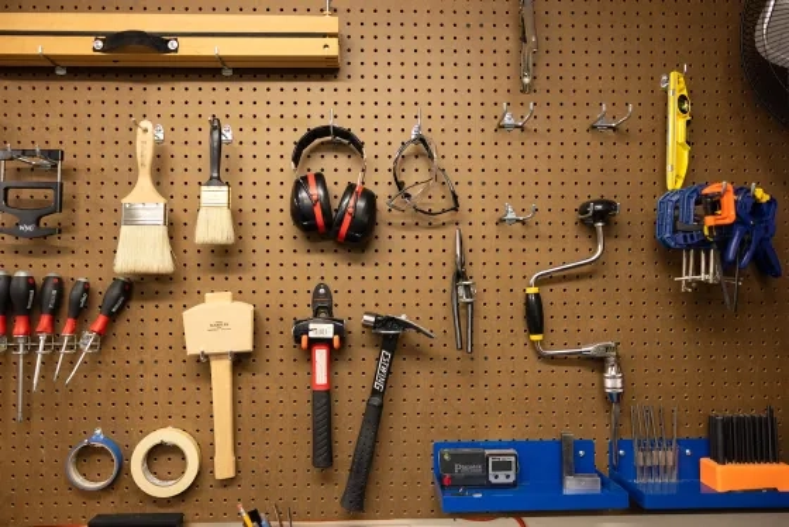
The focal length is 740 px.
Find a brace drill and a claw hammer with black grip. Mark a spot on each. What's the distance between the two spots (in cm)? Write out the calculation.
Brace drill: pixel (593, 350), depth: about 126.8 cm
Claw hammer with black grip: pixel (374, 405), depth: about 123.4 cm
Gap in the image plane: about 38.8 cm
Depth gap = 126.8 - 123.4 = 3.4 cm
Distance = sqrt(gap in the image plane^2 + depth gap^2) = sqrt(38.8^2 + 3.4^2) = 38.9 cm
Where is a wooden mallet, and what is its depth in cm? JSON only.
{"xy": [219, 348], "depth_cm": 123.5}
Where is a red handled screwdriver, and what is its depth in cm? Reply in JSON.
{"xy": [21, 324], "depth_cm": 123.5}
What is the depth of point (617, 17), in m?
1.315
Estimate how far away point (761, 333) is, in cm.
130.9
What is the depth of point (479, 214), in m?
1.296
